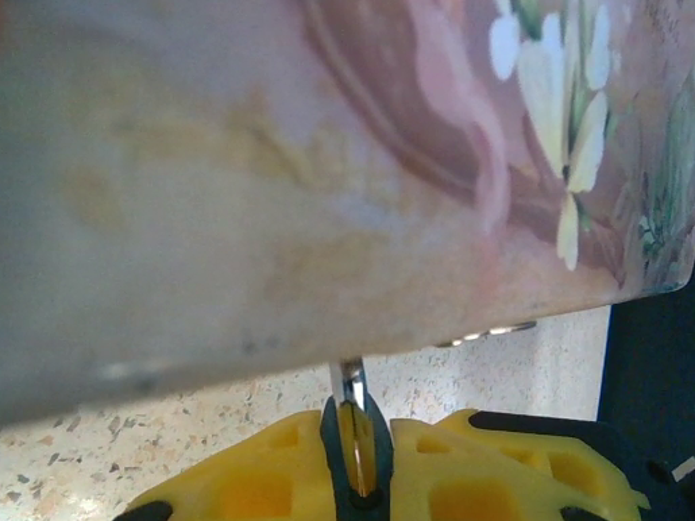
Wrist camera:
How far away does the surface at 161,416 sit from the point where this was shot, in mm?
The camera is 125mm from the surface at 161,416.
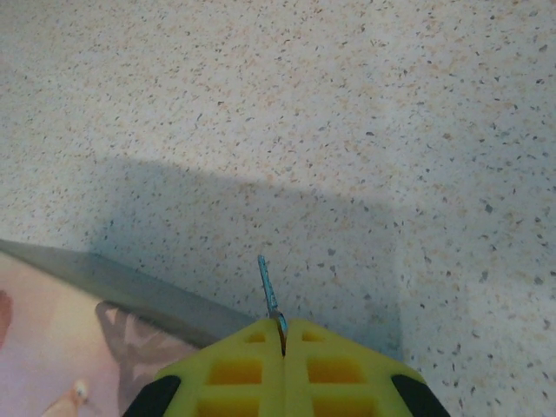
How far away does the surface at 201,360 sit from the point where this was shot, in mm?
The camera is 70mm from the surface at 201,360.
